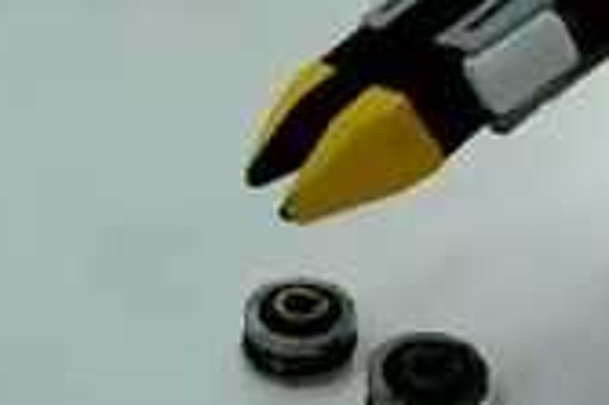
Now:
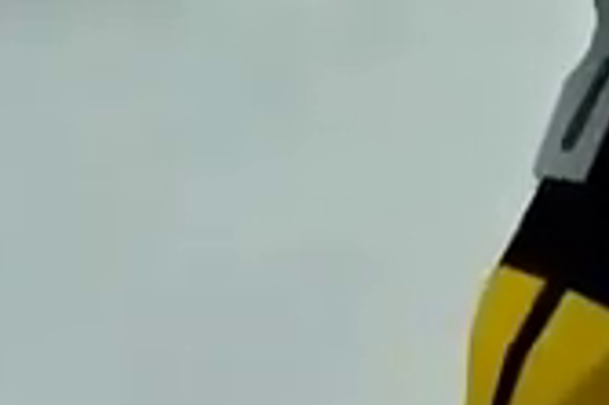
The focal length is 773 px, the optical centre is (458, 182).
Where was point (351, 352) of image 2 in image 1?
[294, 233]
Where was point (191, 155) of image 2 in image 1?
[223, 115]
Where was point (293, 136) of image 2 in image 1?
hidden
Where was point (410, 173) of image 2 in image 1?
hidden
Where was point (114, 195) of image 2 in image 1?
[170, 133]
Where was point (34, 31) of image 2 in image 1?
[116, 9]
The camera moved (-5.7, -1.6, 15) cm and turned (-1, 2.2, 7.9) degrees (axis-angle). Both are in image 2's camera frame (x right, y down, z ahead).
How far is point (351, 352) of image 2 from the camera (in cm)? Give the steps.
Match in image 1: (294, 233)
Lens distortion: small
With the camera's turn undone = (294, 233) rotated by (1, -2.2, -7.9) degrees = (271, 244)
Parallax in y = 244 − 352 = -108 px
Pixels from centre = 244 − 182 = 62 px
Depth = (focal length × move down − pixels from centre × move ahead) ÷ parallax = (773 × (-1.6) − 62 × 15) ÷ (-108) = (-1236.8 − 930) ÷ (-108) = -2166.8 ÷ (-108) = 20.1 cm
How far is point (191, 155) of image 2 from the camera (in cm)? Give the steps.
Match in image 1: (223, 115)
Lens distortion: too large to triangulate
Depth ≈ 29.7 cm
